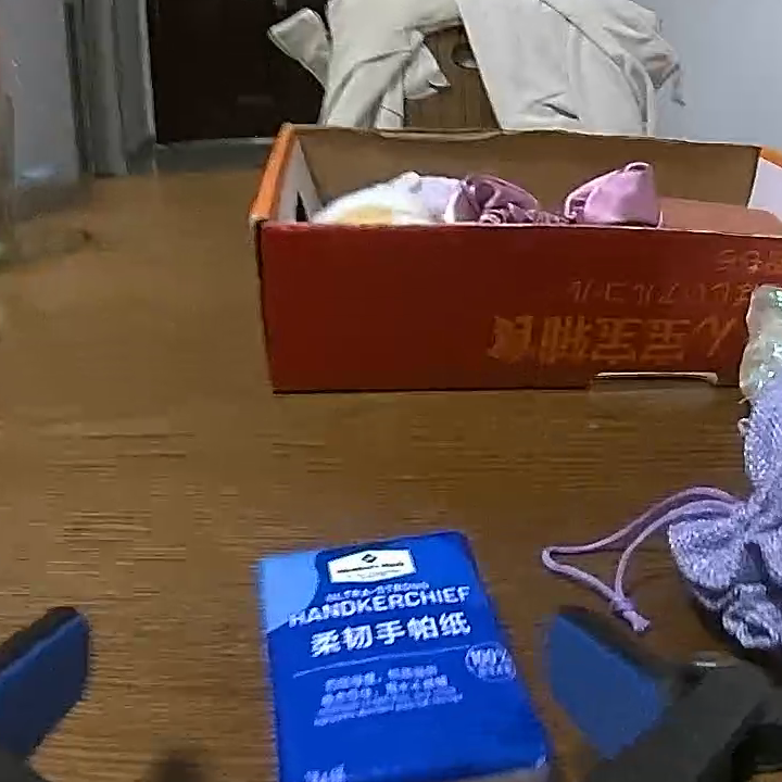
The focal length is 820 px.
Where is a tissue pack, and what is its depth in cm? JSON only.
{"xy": [398, 676], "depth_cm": 16.4}
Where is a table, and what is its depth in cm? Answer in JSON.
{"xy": [106, 453], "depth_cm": 29.4}
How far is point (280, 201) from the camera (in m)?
0.35
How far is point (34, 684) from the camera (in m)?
0.11
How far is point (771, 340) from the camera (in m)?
0.27
